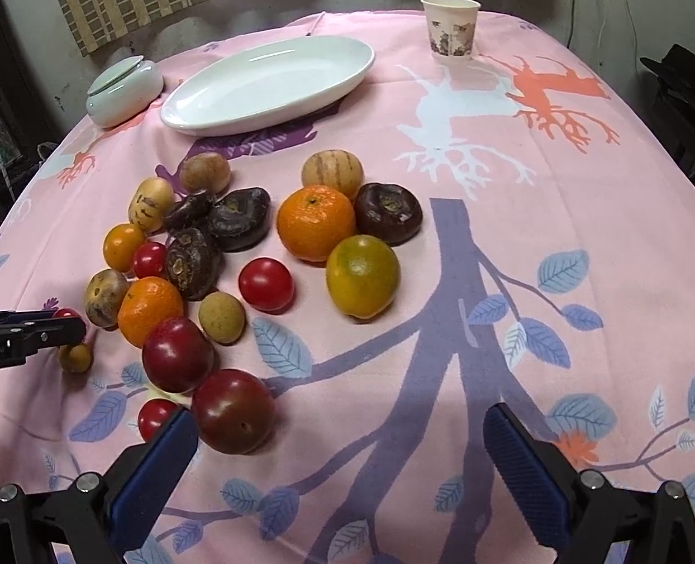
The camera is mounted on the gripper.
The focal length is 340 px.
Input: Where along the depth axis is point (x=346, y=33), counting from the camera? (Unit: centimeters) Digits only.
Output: 44.0
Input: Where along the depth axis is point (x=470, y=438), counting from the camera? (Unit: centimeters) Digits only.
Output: 14.3
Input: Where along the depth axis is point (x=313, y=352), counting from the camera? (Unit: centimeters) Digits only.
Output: 18.0
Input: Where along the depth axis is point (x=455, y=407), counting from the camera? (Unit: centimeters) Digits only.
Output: 15.4
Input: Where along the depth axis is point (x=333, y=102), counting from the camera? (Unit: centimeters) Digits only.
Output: 32.5
